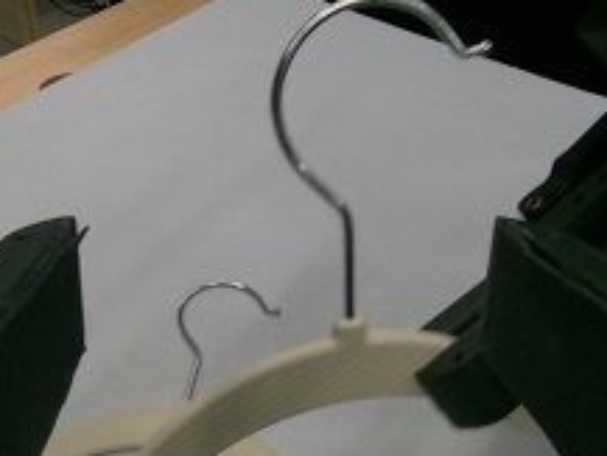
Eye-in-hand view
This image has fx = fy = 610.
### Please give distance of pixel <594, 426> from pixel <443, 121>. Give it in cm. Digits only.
41.0

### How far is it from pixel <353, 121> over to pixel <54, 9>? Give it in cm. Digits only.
156.1

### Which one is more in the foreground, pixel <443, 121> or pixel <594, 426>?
pixel <594, 426>

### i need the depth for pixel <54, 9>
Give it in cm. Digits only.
169.5

